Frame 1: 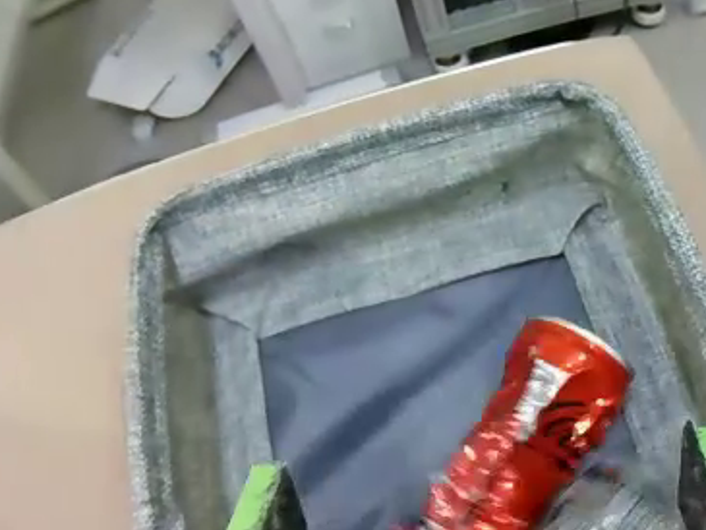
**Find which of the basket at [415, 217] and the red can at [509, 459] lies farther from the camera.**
the basket

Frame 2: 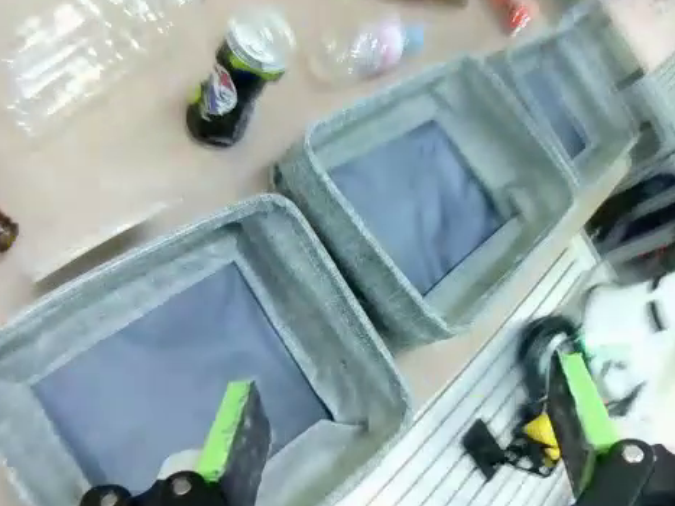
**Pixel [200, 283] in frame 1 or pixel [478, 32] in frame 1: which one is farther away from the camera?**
It's pixel [478, 32] in frame 1.

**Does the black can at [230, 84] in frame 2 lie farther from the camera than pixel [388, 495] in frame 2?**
No

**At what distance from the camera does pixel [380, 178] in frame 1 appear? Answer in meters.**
Approximately 0.311 meters.

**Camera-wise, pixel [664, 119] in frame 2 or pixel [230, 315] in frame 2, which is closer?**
The closer one is pixel [230, 315] in frame 2.

